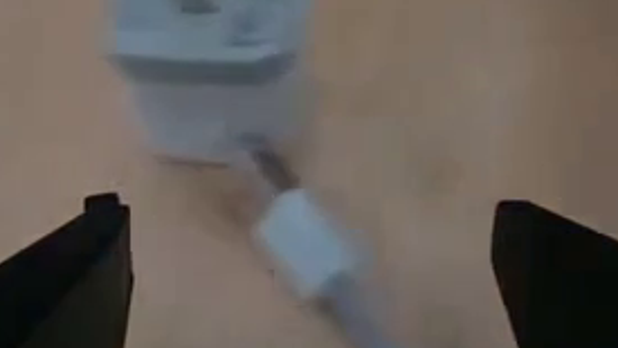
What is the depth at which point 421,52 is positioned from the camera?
156mm

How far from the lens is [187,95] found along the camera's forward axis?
119mm

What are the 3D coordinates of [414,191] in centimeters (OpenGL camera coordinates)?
(2.0, -0.3, -14.3)

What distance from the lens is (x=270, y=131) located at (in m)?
0.132

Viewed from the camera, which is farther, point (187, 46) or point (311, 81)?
point (311, 81)

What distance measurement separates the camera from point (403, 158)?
0.478 feet

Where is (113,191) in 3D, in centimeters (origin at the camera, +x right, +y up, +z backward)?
(-3.9, -0.4, -14.2)

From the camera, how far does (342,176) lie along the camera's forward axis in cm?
14.4

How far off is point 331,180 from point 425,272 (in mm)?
25

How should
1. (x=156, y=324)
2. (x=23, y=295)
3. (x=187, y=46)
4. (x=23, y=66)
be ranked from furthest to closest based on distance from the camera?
(x=23, y=66) > (x=156, y=324) > (x=187, y=46) > (x=23, y=295)

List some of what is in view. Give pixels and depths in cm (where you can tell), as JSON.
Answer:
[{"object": "charger", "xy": [203, 32], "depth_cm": 10.9}, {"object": "thin white cable", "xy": [362, 313]}]

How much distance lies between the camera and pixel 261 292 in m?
0.134

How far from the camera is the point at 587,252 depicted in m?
0.089

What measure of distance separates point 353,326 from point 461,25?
0.070 meters

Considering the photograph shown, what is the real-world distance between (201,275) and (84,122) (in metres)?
0.042

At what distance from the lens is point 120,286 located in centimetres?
9.6

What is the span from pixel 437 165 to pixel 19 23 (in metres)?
0.098

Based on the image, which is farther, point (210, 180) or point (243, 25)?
point (210, 180)
